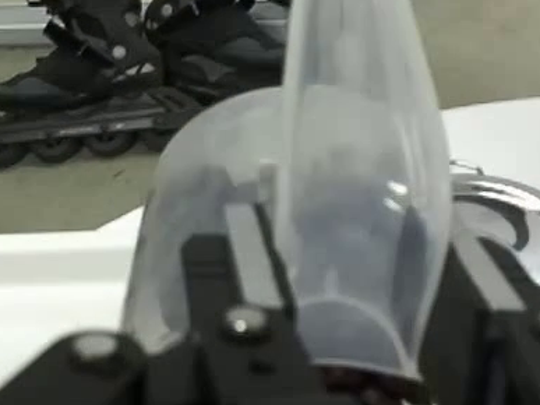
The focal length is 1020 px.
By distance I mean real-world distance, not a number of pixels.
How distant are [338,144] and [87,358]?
72 millimetres

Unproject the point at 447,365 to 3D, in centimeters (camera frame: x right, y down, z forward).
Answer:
(2.7, 2.6, 16.6)

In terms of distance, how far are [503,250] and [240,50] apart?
1.467 m

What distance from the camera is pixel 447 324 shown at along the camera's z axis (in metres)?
0.165

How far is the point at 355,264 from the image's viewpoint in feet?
0.558

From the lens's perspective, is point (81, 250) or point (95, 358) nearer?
point (95, 358)

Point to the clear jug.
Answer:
[204,164]

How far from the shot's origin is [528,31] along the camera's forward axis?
5.707ft

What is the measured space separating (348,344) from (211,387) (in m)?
0.054

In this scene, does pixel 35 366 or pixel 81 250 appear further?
pixel 81 250

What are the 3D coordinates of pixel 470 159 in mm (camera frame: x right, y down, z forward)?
(101, -22, 540)

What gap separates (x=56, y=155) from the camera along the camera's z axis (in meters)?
1.664

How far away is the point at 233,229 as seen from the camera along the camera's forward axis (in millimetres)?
170

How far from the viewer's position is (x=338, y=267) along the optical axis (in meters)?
0.171

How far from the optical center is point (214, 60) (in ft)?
5.340

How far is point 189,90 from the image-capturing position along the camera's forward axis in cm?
164.6

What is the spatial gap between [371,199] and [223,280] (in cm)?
3.3
